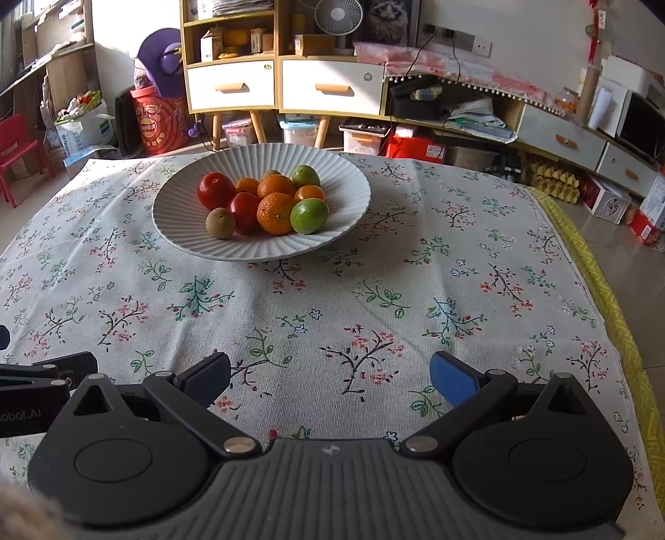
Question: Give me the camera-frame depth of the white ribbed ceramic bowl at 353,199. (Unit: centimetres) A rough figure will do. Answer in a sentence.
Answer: I'd say 27 centimetres.

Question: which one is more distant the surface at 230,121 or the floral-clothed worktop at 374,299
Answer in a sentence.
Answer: The surface at 230,121 is further away.

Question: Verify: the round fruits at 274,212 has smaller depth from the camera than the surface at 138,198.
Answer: Yes.

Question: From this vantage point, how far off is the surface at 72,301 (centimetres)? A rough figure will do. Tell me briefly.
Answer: Roughly 22 centimetres from the viewpoint.

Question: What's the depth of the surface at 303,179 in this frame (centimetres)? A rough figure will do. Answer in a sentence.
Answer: The depth is 28 centimetres.

